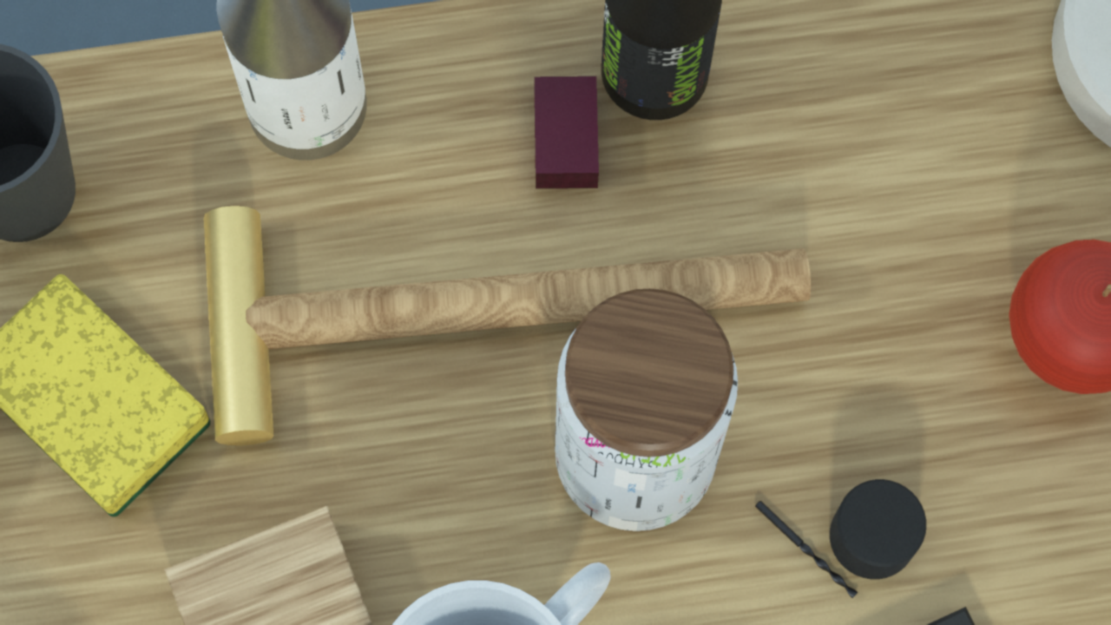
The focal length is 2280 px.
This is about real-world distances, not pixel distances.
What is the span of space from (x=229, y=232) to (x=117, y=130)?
3.59 inches

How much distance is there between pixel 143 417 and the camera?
104.8 centimetres

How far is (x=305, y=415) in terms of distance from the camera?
107.4 cm

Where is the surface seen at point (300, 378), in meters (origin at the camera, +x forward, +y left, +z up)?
(1.080, 0.121, -0.031)

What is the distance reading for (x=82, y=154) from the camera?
43.86 inches

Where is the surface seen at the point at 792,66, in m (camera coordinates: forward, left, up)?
(1.131, -0.118, 0.122)

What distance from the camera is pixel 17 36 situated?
1.800 m

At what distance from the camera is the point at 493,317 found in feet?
3.505

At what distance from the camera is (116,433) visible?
104.6cm

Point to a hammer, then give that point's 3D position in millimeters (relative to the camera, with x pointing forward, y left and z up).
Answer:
[429,307], at (1065, 59, 2)

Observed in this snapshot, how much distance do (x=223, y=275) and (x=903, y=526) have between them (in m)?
0.335

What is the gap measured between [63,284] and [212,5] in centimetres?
77.8

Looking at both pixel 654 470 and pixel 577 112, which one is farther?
pixel 577 112

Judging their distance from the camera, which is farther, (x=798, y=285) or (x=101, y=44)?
(x=101, y=44)

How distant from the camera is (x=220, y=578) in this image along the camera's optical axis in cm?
101.3

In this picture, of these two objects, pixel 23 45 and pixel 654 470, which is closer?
pixel 654 470

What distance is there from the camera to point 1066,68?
3.639ft

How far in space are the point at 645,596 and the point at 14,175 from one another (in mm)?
367
